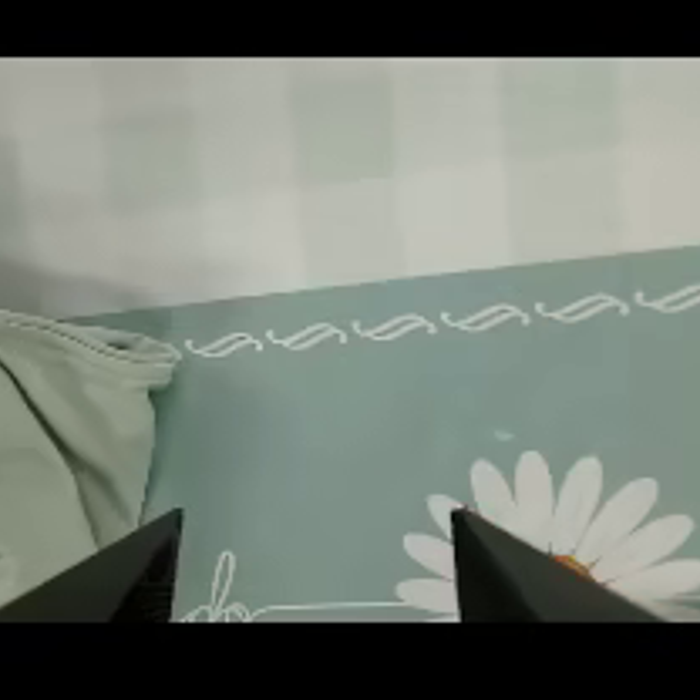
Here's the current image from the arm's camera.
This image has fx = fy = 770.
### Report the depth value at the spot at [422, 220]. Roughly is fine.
30 cm

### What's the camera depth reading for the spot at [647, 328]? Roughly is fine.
29 cm

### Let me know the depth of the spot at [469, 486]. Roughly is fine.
30 cm

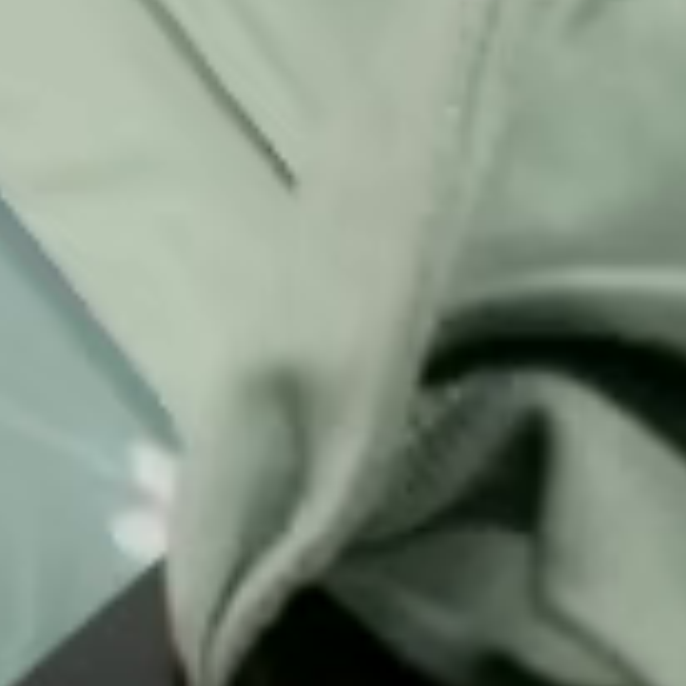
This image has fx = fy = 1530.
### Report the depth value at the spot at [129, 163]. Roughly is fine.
42 cm

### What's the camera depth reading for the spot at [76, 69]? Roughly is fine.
43 cm

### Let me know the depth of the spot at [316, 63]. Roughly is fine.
41 cm

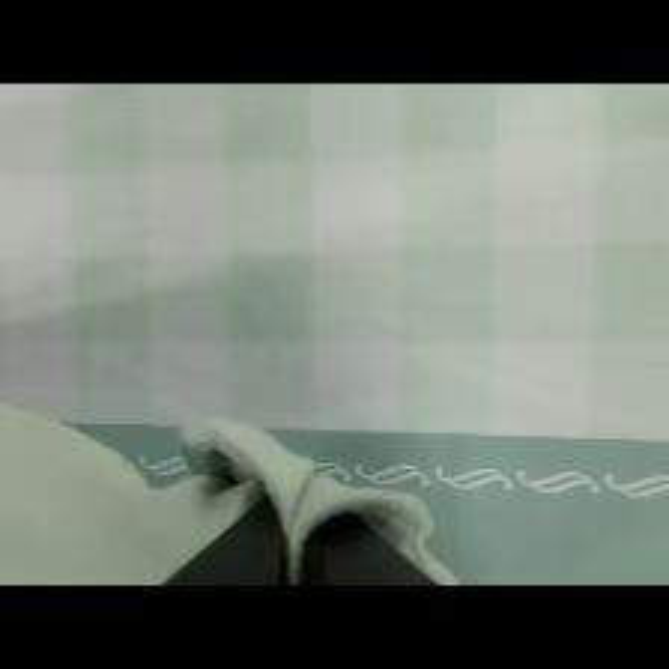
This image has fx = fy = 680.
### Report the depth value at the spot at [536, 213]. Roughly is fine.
29 cm

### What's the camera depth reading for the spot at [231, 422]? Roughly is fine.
32 cm

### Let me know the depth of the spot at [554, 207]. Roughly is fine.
29 cm

